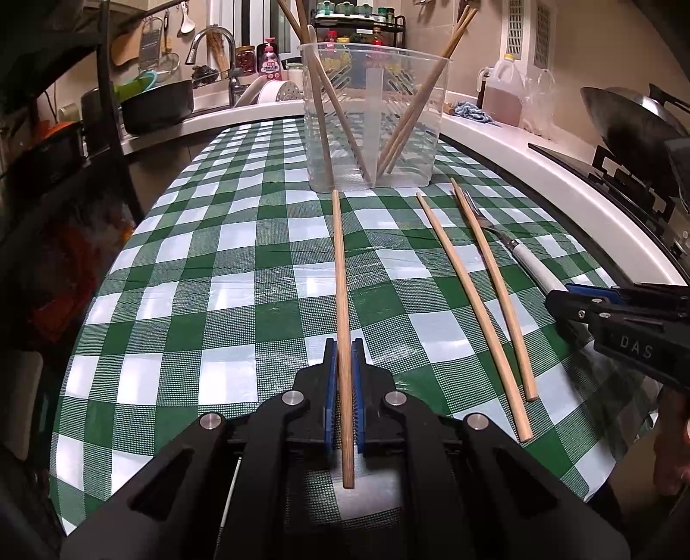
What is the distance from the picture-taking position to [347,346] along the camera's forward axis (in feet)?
0.426

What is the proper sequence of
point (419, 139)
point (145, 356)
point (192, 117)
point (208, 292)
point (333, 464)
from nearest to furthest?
point (333, 464) < point (145, 356) < point (208, 292) < point (419, 139) < point (192, 117)

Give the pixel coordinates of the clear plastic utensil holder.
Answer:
[375, 121]

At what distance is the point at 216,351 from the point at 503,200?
0.331 m

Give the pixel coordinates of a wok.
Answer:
[630, 121]

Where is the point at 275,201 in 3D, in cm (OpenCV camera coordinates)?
(-6.8, -7.6, 24.4)

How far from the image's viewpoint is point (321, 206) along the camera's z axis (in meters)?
0.237

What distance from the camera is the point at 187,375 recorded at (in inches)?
4.50

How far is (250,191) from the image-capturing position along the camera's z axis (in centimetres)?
26.5

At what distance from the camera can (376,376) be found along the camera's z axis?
0.299ft

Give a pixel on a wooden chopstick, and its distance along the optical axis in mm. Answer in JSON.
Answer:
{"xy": [341, 276], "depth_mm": 167}

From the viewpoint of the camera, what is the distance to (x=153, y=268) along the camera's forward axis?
0.173 meters

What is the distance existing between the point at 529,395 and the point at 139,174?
922mm

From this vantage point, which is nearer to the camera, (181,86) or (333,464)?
(333,464)

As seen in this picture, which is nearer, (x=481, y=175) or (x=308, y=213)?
(x=308, y=213)

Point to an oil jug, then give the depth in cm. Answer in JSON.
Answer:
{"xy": [505, 91], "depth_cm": 53.5}

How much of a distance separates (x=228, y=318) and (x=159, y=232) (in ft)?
0.485

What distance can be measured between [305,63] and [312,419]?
0.257 m

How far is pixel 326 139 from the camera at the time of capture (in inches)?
8.96

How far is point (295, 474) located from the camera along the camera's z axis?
8.6cm

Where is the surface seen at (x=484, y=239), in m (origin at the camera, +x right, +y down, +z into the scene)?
(0.112, -0.033, 0.192)
